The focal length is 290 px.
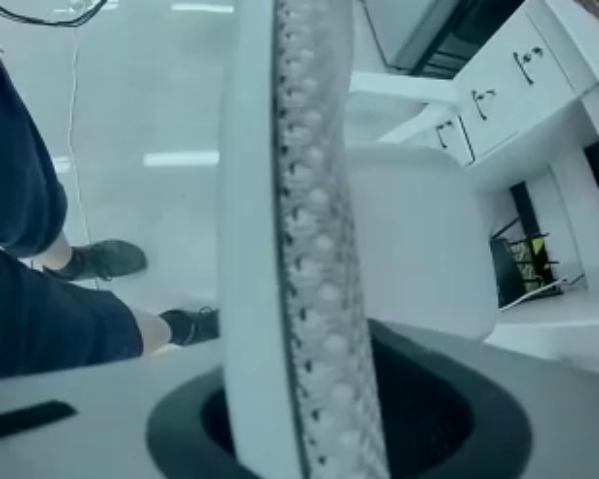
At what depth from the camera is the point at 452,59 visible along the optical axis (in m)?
0.917

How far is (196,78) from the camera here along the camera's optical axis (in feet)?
3.033

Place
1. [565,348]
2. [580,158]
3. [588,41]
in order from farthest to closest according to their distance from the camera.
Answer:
[565,348] → [580,158] → [588,41]

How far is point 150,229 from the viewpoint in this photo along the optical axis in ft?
2.667

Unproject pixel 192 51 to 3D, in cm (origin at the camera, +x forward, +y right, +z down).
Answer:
(94.2, -42.8, -68.7)

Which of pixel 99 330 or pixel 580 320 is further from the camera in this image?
pixel 580 320

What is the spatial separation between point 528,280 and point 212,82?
4.758 feet

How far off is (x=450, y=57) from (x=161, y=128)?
1.113 meters

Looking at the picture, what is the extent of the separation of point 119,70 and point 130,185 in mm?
455

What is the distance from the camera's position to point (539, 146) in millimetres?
681

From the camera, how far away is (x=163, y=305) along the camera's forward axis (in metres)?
0.783

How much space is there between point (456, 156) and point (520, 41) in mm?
410

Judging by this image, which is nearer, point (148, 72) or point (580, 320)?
point (580, 320)

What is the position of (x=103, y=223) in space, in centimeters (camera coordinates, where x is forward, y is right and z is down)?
(78.7, -56.7, -2.6)

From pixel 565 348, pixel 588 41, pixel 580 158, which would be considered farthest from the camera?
pixel 565 348

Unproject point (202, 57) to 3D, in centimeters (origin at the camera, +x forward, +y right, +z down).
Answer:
(94.4, -38.5, -66.1)

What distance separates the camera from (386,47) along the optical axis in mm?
1067

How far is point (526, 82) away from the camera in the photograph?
538mm

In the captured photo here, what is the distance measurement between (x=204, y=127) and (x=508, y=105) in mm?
934

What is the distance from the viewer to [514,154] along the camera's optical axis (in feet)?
2.360

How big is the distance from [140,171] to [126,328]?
1.797ft

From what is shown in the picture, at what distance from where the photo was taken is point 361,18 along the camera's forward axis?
1146mm

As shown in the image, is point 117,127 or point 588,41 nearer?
point 588,41
